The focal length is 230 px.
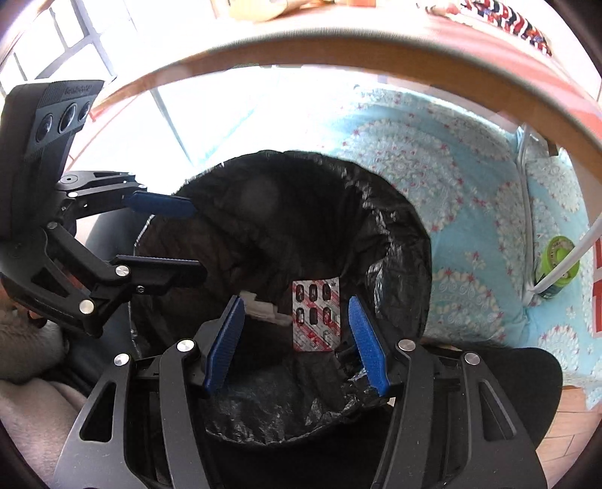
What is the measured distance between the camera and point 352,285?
258mm

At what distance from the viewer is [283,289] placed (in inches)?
11.73

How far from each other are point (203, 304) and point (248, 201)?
127 mm

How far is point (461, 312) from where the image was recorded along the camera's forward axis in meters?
0.246

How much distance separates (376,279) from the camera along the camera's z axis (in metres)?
0.127

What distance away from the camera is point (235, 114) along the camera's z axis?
53.9 centimetres

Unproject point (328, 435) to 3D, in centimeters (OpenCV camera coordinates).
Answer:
(1.7, 11.7, 10.6)

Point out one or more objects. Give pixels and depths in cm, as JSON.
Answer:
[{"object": "bin", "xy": [395, 233], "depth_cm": 13.5}]

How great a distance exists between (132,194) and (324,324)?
9.54 inches

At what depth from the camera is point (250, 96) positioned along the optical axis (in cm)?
55.7

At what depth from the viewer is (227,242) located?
25.0 centimetres

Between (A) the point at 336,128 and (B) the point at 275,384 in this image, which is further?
(A) the point at 336,128

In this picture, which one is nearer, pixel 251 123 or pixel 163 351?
pixel 163 351

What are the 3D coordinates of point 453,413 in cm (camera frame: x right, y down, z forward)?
(4.8, 5.2, 4.6)

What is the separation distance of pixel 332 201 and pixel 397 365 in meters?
0.141

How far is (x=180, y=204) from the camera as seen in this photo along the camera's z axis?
163 mm

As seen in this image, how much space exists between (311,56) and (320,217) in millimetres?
154
